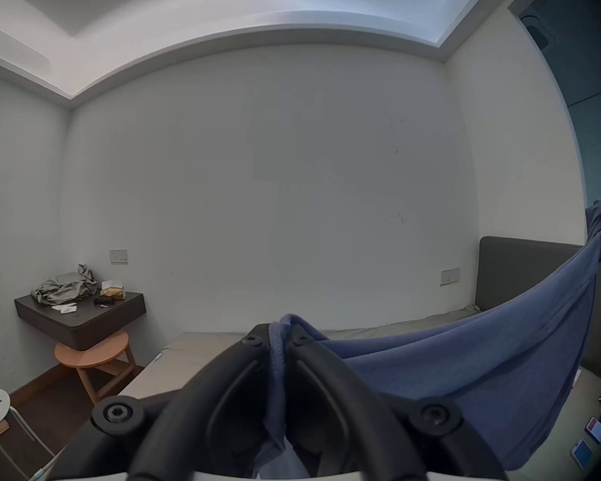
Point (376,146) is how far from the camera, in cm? 115.2 cm
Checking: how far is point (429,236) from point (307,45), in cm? 146.5 cm
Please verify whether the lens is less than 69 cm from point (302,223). no
